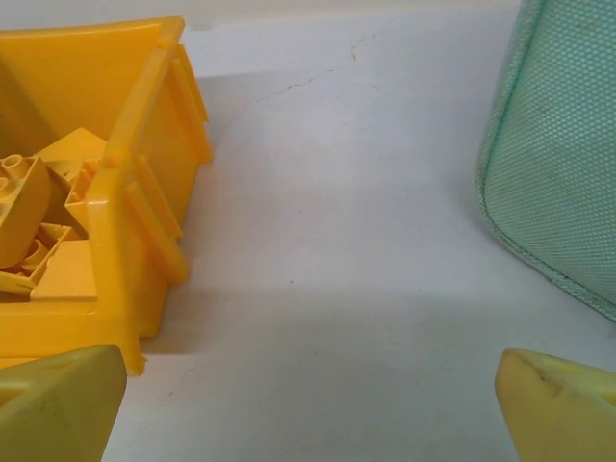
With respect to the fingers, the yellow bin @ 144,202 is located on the left.
